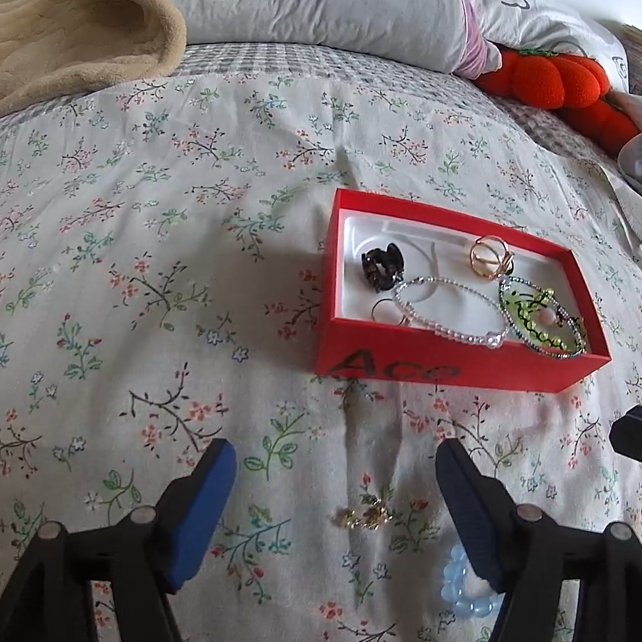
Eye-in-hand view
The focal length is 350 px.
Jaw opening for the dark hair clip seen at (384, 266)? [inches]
About 0.8 inches.
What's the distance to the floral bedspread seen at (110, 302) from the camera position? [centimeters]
About 18.9 centimeters.
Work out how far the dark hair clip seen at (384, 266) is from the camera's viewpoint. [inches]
Roughly 6.9 inches from the viewpoint.
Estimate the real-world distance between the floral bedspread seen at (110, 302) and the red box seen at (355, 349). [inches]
That's roughly 6.2 inches.
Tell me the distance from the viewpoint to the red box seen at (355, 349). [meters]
0.164 meters or so.
